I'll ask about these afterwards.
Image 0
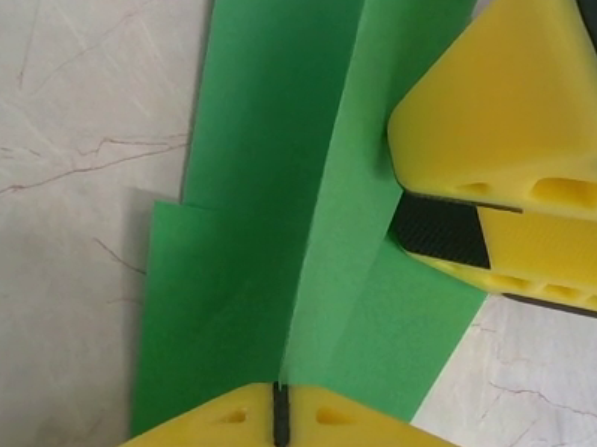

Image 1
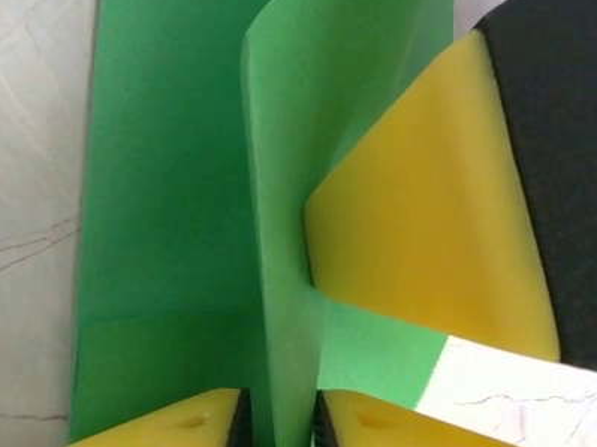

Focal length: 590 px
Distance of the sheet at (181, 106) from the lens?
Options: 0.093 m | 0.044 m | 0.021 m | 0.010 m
0.093 m
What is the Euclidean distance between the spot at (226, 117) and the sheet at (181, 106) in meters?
0.009 m
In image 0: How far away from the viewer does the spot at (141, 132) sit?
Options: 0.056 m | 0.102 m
0.102 m
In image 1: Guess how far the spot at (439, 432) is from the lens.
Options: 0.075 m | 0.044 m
0.075 m
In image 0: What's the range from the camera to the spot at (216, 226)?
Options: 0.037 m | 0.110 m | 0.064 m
0.110 m
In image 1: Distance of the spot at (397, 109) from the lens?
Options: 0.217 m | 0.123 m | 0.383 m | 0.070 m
0.070 m
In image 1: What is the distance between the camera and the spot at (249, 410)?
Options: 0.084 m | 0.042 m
0.084 m
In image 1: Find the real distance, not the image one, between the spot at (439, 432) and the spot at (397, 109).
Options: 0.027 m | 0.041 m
0.041 m
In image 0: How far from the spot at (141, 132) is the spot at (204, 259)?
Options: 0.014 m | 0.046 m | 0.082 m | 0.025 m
0.025 m
